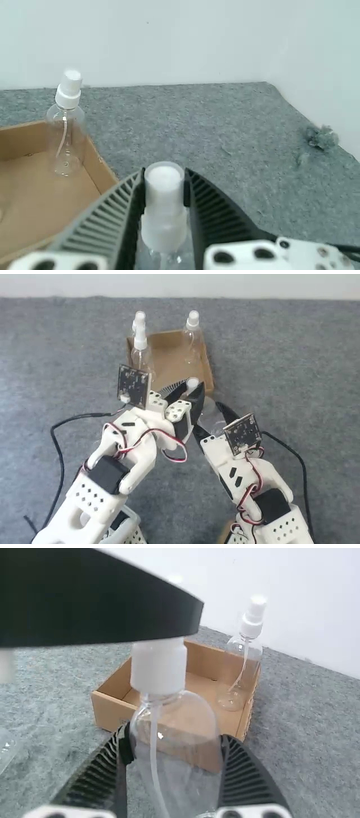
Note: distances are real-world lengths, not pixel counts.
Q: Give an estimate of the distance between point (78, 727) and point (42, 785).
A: 0.071 m
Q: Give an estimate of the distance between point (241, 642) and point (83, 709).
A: 0.206 m
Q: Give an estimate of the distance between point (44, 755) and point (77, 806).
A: 0.219 m
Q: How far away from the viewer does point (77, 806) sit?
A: 0.075 m
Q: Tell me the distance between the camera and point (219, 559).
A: 0.436 m
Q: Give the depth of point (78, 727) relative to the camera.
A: 0.290 m
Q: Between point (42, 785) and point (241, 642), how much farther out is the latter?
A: 0.048 m
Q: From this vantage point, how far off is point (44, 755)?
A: 0.260 m
